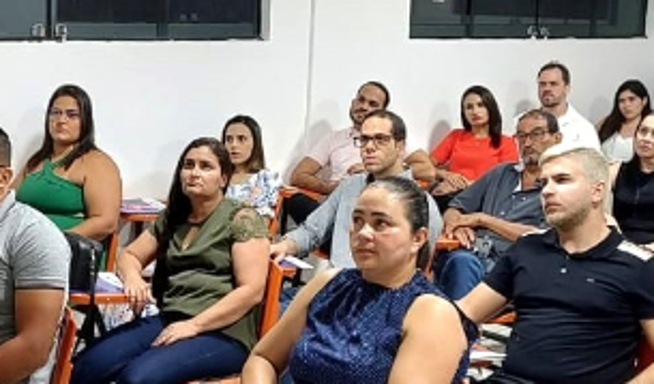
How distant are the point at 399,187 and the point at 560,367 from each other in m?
0.71

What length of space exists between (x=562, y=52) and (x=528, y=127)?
267 centimetres

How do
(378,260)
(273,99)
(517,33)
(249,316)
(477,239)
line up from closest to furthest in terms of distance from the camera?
(378,260), (249,316), (477,239), (273,99), (517,33)

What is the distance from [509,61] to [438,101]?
0.70 meters

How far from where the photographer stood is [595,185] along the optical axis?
9.73 feet

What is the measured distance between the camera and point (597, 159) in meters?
3.13

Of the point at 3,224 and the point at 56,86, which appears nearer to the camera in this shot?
the point at 3,224

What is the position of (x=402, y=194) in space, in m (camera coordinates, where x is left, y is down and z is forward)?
(-0.17, 0.00, 2.45)

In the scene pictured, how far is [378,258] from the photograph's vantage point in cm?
241

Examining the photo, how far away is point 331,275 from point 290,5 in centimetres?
328

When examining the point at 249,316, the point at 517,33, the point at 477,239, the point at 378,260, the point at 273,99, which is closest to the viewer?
the point at 378,260

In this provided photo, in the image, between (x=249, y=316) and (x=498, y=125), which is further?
(x=498, y=125)

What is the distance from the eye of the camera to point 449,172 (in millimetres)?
5917

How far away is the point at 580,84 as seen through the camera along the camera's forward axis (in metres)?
7.51

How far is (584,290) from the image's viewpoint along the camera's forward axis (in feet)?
9.24

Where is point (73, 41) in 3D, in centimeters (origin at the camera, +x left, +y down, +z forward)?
(115, -68, 486)

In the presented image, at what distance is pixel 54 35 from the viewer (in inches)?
193

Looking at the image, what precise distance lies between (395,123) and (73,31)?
160 cm

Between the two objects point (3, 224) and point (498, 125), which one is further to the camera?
point (498, 125)

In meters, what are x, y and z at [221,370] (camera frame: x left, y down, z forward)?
(0.33, 0.55, 3.34)

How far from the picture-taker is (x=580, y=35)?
24.9ft

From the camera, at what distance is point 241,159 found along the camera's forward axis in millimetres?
5191

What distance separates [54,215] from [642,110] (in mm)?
4304
